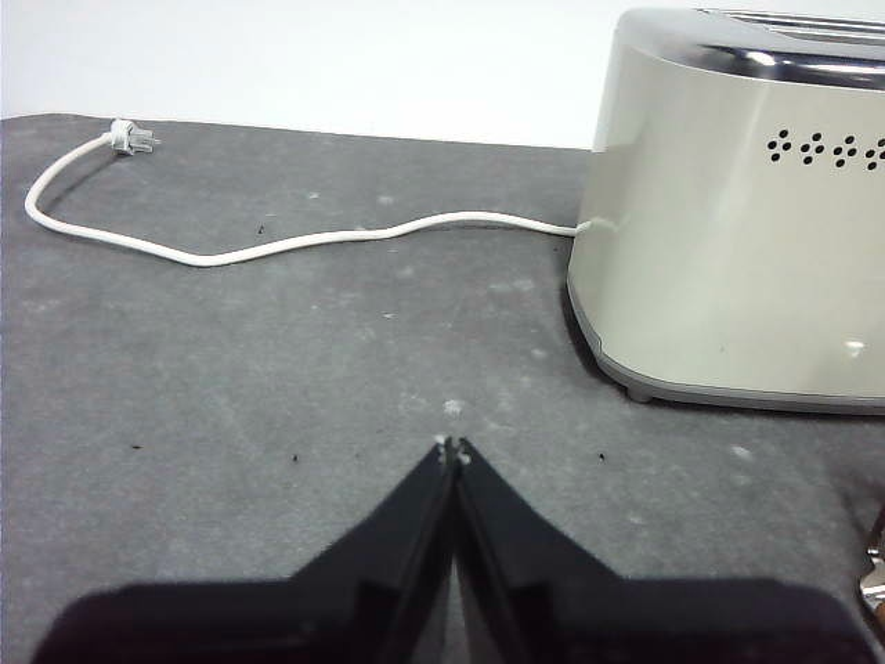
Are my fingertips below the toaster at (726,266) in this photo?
yes

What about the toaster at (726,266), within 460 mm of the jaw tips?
yes

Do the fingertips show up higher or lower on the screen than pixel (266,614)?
higher

